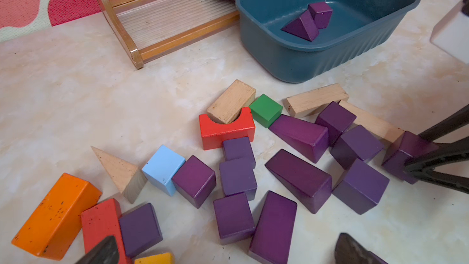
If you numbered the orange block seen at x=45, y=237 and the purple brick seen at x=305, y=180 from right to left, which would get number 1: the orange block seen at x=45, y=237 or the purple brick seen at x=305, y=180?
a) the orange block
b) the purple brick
b
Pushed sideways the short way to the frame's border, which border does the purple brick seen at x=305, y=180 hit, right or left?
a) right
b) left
a
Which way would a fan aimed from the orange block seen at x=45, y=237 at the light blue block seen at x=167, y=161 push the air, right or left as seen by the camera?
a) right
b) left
a
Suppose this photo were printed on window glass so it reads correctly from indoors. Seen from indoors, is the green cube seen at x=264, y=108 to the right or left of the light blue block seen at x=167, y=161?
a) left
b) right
b
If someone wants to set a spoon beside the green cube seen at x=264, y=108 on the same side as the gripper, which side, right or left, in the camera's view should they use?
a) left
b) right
a
